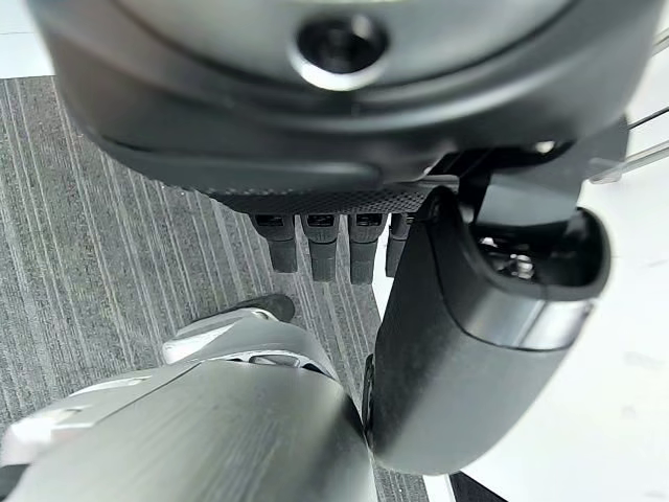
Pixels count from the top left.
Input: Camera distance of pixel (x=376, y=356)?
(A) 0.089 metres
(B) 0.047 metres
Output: A
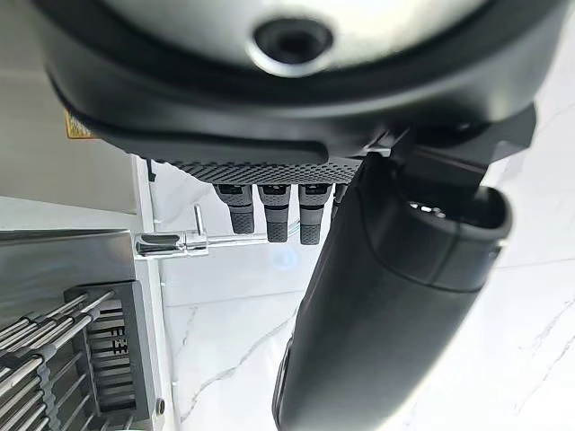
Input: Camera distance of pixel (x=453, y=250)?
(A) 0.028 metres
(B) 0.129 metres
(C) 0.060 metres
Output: C
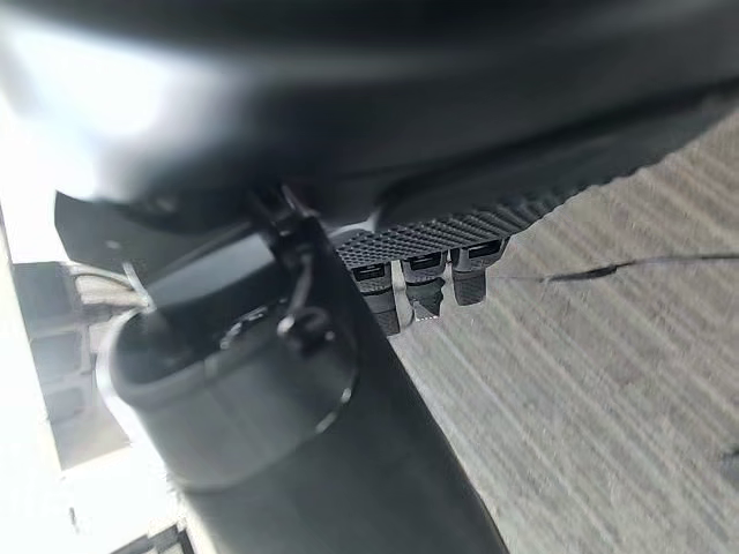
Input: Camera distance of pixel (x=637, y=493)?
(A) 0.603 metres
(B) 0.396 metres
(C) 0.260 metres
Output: A
